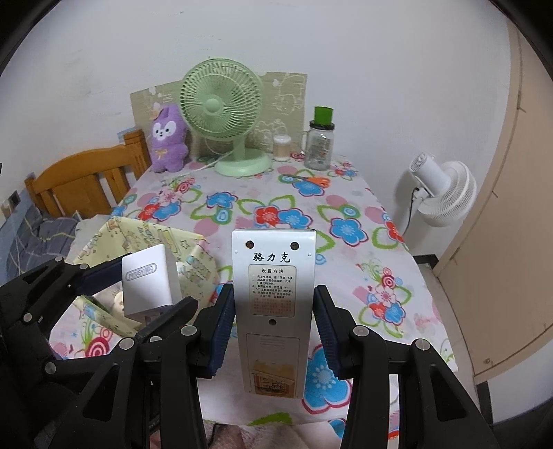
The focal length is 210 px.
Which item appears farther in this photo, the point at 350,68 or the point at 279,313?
the point at 350,68

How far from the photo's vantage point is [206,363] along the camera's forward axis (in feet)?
0.209

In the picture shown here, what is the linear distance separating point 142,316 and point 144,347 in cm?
5.8

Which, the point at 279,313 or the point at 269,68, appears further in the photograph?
the point at 269,68

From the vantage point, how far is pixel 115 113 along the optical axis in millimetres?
516

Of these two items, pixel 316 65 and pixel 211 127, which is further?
pixel 316 65

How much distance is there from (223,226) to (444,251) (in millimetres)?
1406

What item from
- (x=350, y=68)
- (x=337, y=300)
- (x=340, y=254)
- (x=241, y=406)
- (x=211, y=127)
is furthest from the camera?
(x=350, y=68)

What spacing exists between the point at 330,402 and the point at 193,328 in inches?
8.79

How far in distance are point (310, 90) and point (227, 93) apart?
31.7cm

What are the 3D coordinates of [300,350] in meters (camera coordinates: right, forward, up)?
(0.015, 0.112, -0.066)

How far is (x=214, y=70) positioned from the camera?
34.6cm

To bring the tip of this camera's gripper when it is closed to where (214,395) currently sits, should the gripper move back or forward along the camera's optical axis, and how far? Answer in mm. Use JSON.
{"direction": "forward", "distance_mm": 69}

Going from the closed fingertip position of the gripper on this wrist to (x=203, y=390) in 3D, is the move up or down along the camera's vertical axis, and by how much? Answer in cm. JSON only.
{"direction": "down", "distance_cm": 15.3}

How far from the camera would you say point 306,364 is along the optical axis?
113 mm

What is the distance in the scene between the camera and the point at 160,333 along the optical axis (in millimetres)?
93

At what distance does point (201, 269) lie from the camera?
25.1 centimetres

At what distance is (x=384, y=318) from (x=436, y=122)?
0.821 meters

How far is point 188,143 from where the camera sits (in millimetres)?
649

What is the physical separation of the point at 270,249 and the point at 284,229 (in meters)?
0.012

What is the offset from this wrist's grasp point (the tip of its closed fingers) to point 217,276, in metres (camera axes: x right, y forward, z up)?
(-0.087, 0.180, -0.023)

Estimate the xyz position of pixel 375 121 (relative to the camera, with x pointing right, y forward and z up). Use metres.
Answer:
(0.356, 0.614, 0.410)

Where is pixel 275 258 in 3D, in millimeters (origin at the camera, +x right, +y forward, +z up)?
(1, 107, -11)

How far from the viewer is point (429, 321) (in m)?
0.259

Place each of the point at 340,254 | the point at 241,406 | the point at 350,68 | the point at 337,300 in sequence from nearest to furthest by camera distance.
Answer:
the point at 241,406 → the point at 337,300 → the point at 340,254 → the point at 350,68

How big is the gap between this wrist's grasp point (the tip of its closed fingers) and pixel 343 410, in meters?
0.198

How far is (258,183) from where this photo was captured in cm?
53.7
